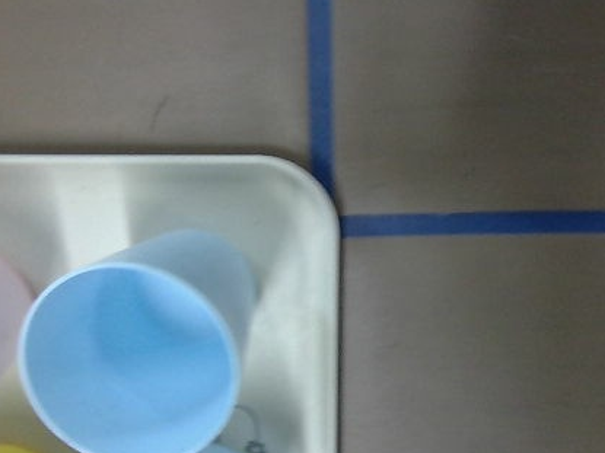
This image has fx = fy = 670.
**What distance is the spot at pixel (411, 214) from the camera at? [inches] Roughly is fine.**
It's roughly 11 inches from the lens.

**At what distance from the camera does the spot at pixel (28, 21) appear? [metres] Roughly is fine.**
Around 0.29 metres.

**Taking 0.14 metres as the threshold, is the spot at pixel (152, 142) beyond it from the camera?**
Yes

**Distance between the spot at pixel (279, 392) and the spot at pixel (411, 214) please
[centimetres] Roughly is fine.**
It's about 11 centimetres.

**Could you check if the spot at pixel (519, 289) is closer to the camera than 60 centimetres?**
Yes

